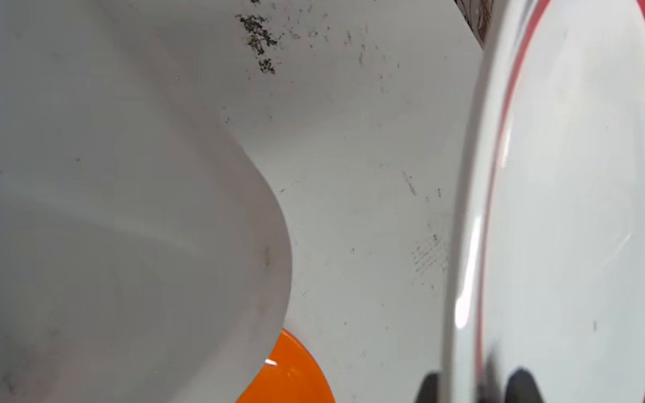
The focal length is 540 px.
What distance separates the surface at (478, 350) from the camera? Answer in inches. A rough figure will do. Depth: 3 in.
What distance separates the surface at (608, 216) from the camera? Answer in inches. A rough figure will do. The surface at (608, 216) sits about 6 in away.
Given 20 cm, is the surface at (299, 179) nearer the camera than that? no
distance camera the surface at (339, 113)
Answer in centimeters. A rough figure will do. 44 cm or so.
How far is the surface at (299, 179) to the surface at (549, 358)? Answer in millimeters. That's roughly 283 mm.
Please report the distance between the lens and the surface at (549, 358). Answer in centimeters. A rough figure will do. It's roughly 13 cm from the lens.
